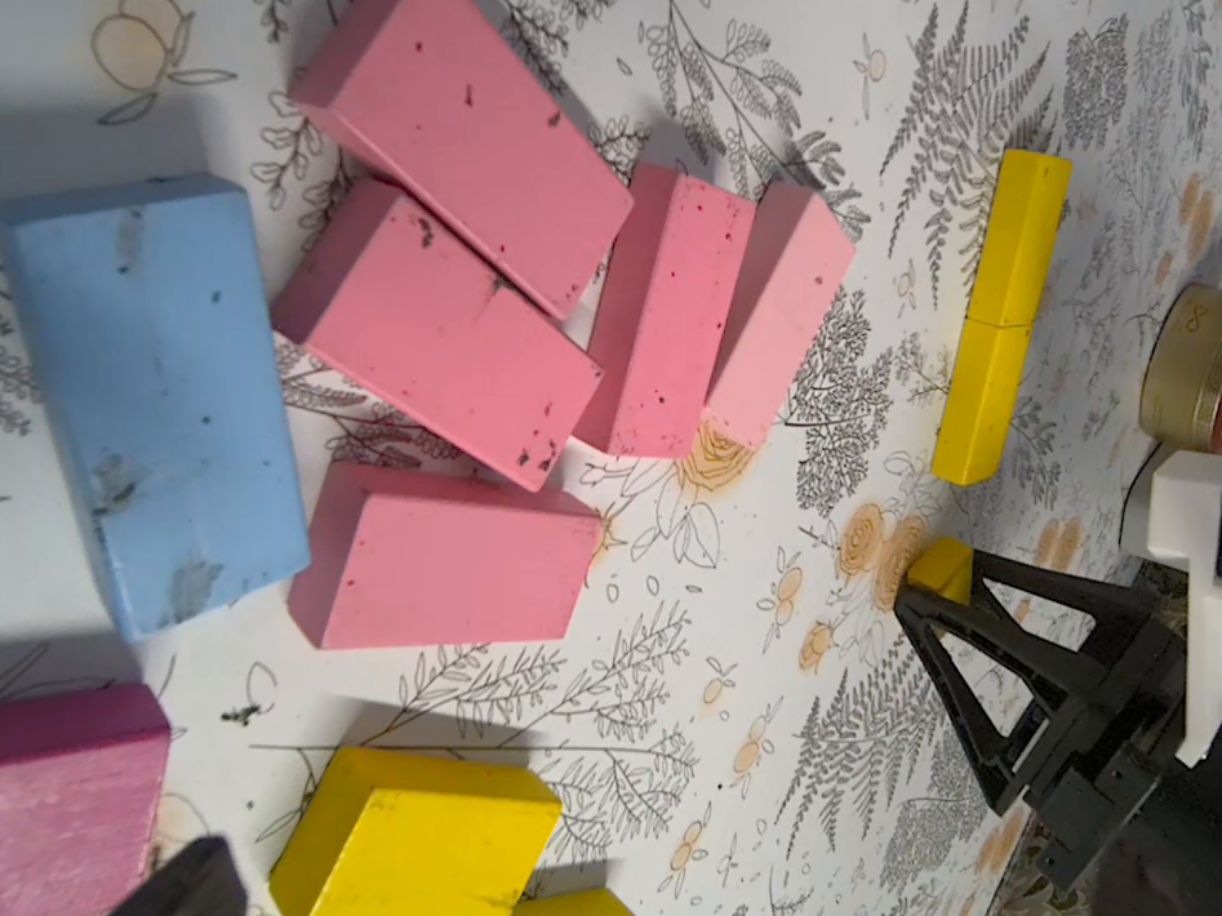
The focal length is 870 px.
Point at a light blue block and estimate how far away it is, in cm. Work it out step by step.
Location: (132, 262)
Opposite edges: (112, 188), (232, 600)
Size in the image = √((232 - 112)² + (600 - 188)²) = 429 px
True size ≈ 6.1 cm
Distance from the camera = focal length × true size / size in the image = 870 × 6.1 / 429 = 12.4 cm
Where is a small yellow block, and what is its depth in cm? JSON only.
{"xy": [1035, 176], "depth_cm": 31.2}
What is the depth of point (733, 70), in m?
0.208
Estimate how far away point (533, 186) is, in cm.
15.8
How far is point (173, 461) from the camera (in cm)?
12.6
